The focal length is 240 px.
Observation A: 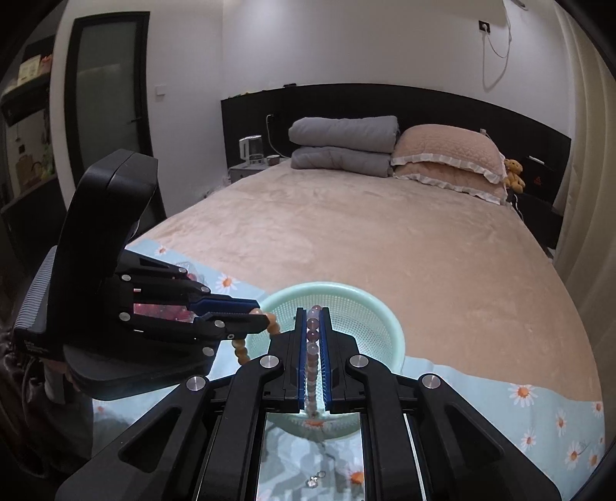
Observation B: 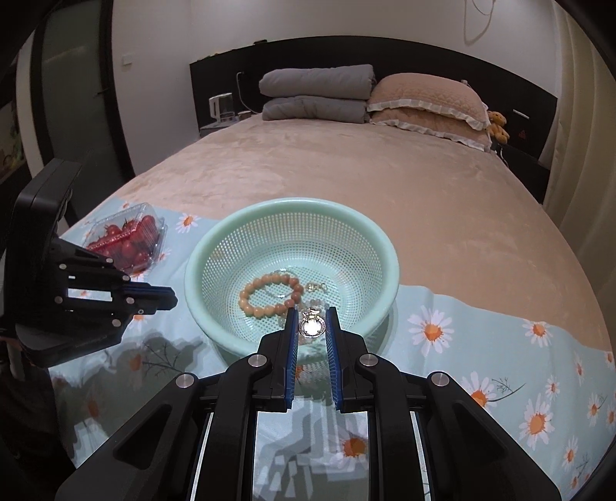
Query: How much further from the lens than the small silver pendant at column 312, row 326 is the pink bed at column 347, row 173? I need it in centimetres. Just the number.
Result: 42.0
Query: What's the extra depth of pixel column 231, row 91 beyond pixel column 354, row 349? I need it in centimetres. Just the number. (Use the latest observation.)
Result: 147.7
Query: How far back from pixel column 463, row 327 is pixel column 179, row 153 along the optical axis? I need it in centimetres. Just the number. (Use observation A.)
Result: 134.2
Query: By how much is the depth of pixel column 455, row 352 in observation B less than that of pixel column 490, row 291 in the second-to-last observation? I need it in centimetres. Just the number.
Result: 21.1
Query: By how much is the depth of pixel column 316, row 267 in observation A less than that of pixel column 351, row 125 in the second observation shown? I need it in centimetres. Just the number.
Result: 50.4
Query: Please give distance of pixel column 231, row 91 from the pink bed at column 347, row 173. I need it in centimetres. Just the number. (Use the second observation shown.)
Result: 171.9
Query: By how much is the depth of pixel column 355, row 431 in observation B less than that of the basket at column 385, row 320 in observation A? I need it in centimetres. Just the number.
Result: 13.8
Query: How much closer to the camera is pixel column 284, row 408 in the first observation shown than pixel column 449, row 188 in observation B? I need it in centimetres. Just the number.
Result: 42.7
